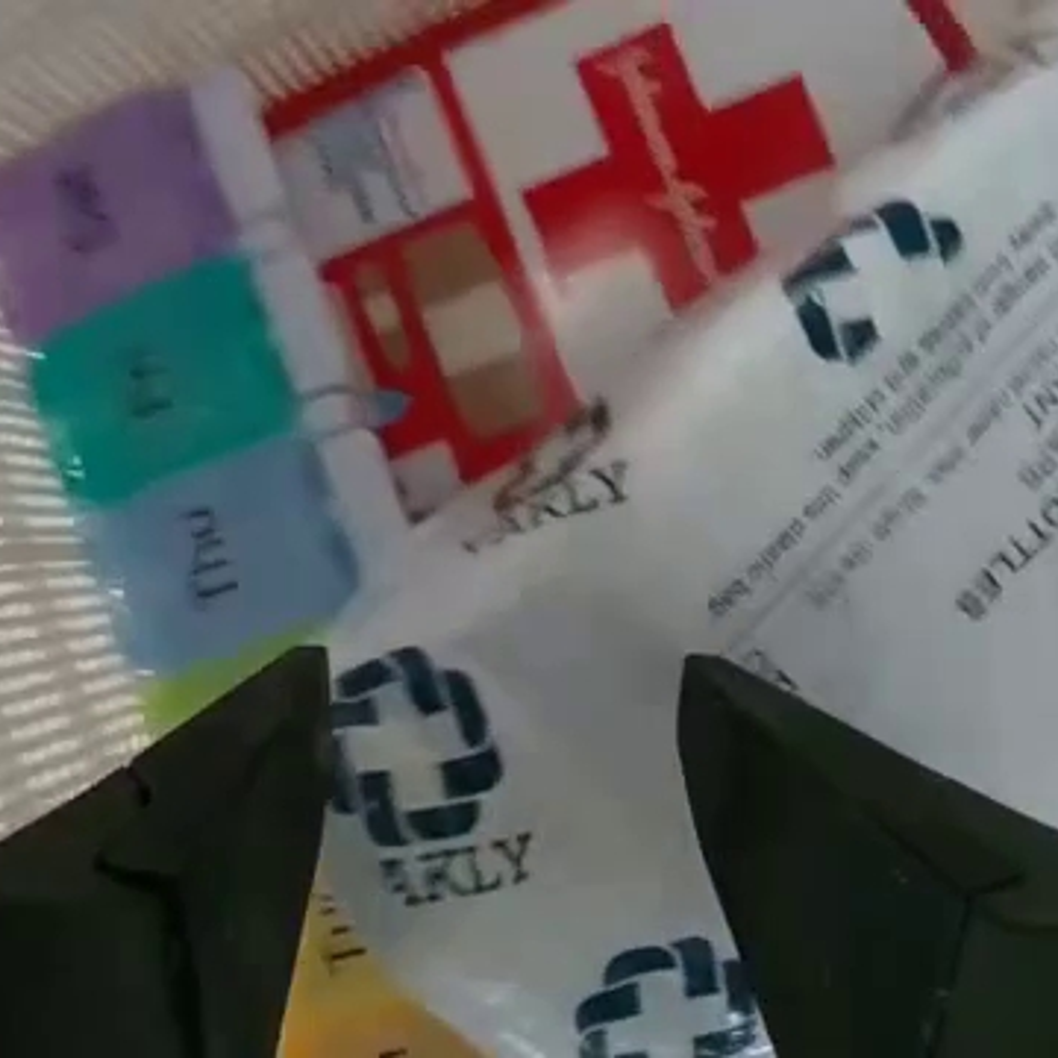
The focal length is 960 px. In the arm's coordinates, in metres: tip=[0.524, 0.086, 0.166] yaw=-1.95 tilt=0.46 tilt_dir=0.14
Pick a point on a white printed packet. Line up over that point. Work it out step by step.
White printed packet: pixel (897, 504)
Spot straight below the gripper: (520, 702)
Error right in the picture ≈ 0.044 m
Error up in the picture ≈ 0.023 m
Picture right, in the arm's axes = (cos(yaw), sin(yaw)) = (cos(-1.95), sin(-1.95)) = (-0.370, -0.929)
Picture up, in the arm's axes = (-sin(yaw), cos(yaw)) = (0.929, -0.370)
Move = error right · picture right + error up · picture up = 0.044 · (-0.370, -0.929) + 0.023 · (0.929, -0.370) = (0.005, -0.049) m
Target = tip + move = (0.524, 0.086) + (0.005, -0.049) = (0.529, 0.037) m
Length of the move = √(0.005² + (-0.049)²) = 0.049 m
Lined up to begin with (within 0.02 m)? 0.049 ≥ 0.02, so no
